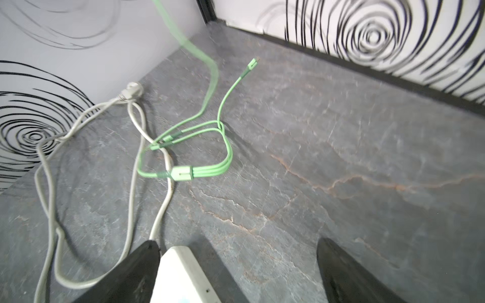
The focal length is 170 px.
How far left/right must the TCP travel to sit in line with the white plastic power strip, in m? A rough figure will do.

0.05 meters to the left, roughly.

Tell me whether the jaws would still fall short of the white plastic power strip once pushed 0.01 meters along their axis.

yes

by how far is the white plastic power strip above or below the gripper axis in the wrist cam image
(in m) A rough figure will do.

Just 0.09 meters down.

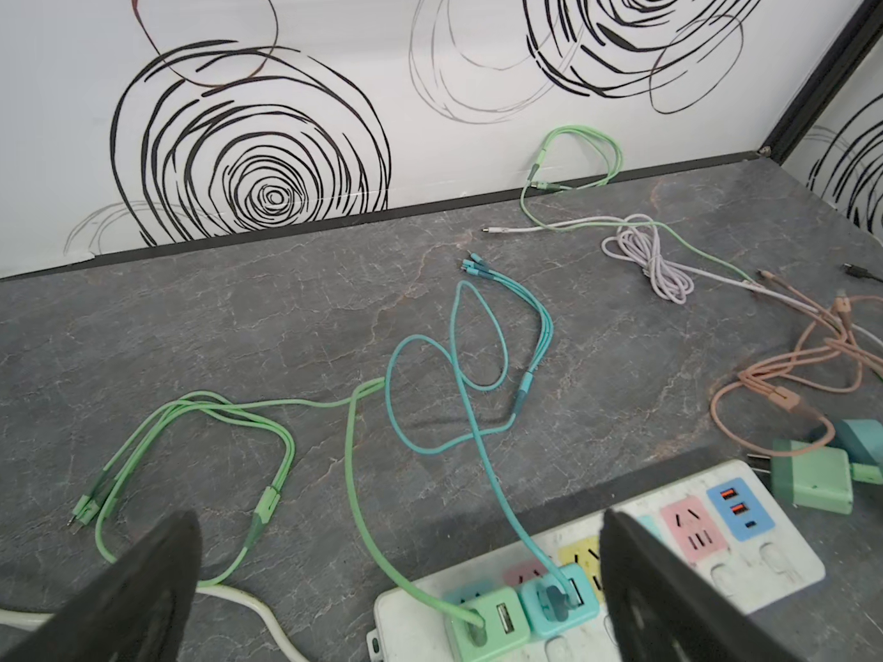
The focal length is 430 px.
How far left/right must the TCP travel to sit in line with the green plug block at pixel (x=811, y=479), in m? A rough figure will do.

0.32 meters to the right, roughly.

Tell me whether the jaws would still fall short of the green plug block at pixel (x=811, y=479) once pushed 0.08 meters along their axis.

yes

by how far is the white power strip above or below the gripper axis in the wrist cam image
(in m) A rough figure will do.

Just 0.20 meters down.

